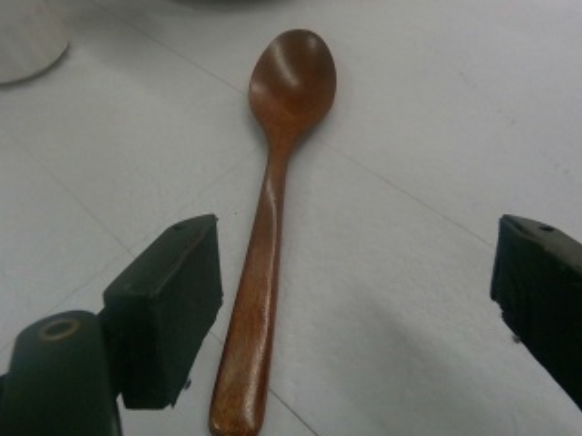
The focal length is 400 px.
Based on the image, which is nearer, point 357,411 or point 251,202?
point 357,411

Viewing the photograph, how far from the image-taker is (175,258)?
0.077 metres

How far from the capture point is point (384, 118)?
191 millimetres

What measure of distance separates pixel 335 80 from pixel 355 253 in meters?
0.092

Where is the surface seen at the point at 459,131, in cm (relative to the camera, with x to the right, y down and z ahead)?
(8.1, -4.2, 18.4)

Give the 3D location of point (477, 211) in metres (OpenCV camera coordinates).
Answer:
(0.078, -0.003, 0.159)

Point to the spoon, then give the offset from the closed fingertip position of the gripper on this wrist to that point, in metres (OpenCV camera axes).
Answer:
(268, 226), offset (-0.026, -0.003, 0.039)

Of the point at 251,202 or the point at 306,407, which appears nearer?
the point at 306,407

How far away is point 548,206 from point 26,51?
25.7 centimetres

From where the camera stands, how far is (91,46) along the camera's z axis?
235 mm

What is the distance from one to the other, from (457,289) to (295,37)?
0.138 metres

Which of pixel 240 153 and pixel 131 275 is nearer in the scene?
pixel 131 275

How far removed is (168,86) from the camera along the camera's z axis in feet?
0.695

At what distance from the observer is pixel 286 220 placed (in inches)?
6.35

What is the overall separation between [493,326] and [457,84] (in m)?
0.130

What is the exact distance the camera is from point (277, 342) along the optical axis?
135 millimetres

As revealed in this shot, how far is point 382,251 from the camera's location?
151mm

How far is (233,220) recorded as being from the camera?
163 mm
